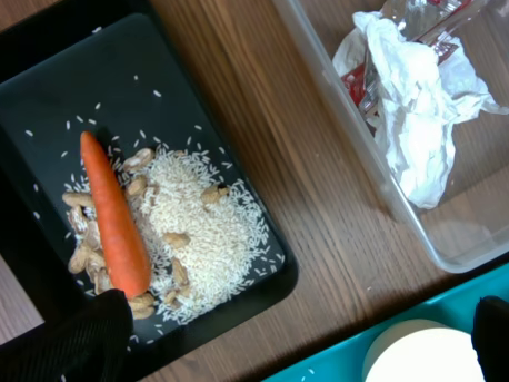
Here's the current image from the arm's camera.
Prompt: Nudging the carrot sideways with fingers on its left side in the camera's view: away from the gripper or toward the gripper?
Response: Toward the gripper

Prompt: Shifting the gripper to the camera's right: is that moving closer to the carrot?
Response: No

